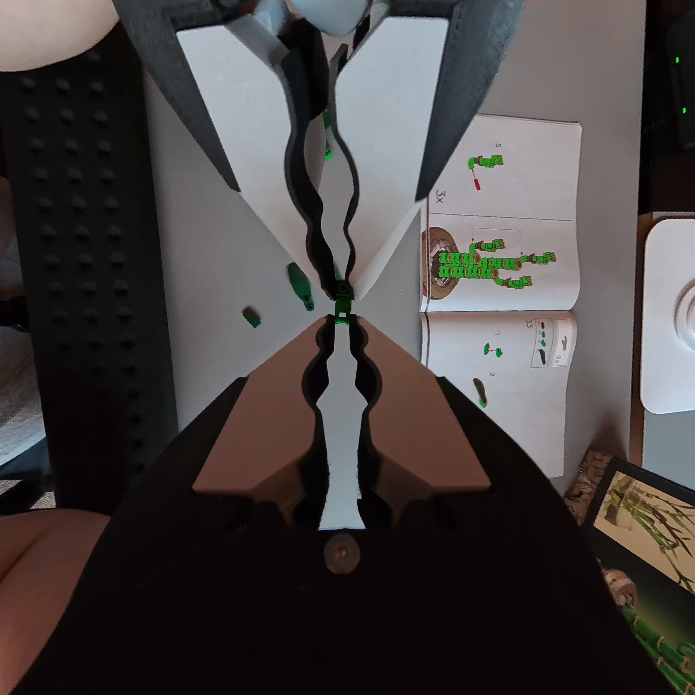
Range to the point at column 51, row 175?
Depth: 22.9 centimeters.
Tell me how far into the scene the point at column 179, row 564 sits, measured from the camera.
Depth: 4.9 centimeters.
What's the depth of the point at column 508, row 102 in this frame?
The point at column 508, row 102 sits about 30.3 centimeters away.
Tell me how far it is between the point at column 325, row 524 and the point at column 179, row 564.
roughly 30.4 centimeters
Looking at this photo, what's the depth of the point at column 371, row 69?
The point at column 371, row 69 sits about 7.0 centimeters away.
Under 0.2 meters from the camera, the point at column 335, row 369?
nope
